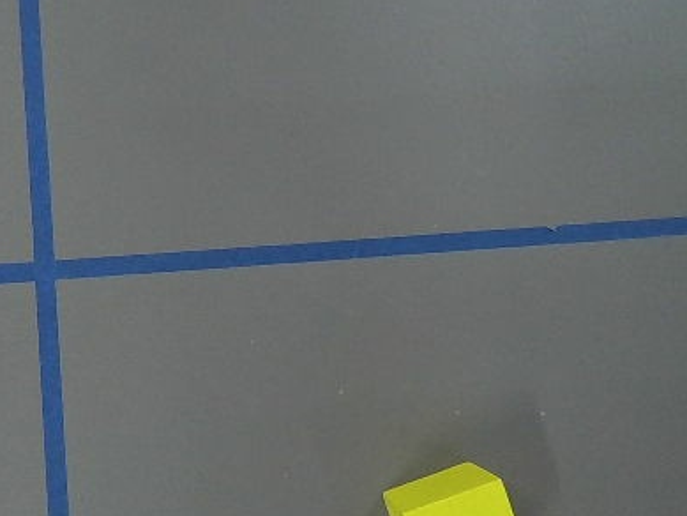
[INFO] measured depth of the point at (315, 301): 0.43 meters
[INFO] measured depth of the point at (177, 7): 0.43 meters
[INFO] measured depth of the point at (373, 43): 0.44 meters
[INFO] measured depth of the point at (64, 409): 0.40 meters
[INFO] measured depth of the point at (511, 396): 0.44 meters
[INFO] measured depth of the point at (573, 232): 0.45 meters
